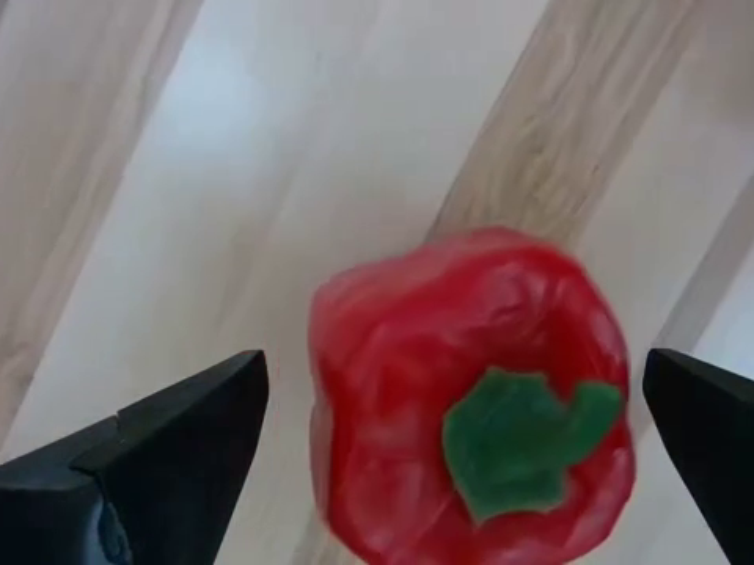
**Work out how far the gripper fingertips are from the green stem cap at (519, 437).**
Approximately 2.1 centimeters.

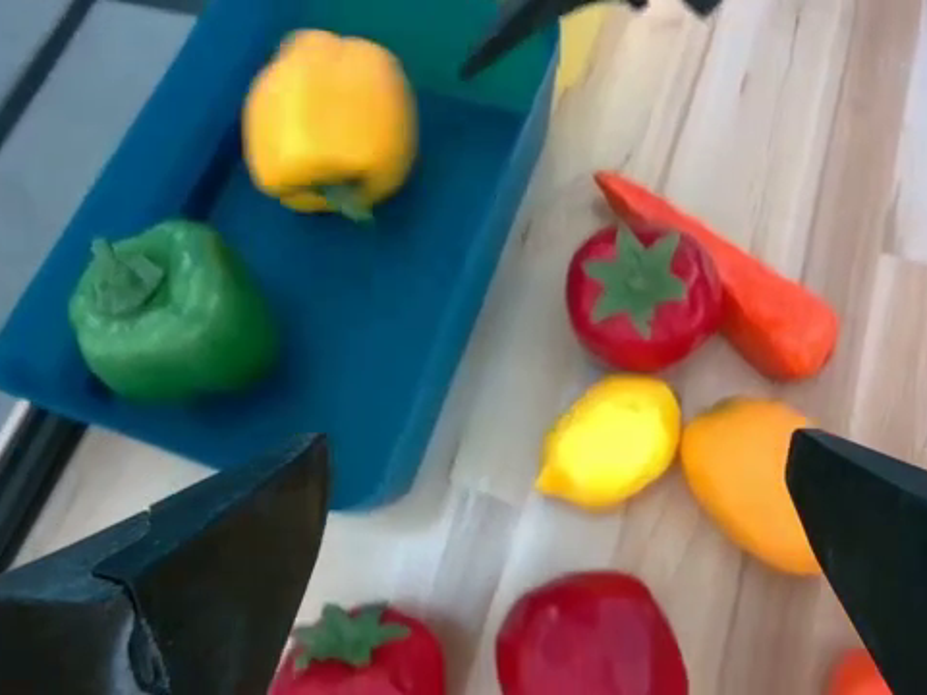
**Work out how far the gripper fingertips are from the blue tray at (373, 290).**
Approximately 24.2 centimeters.

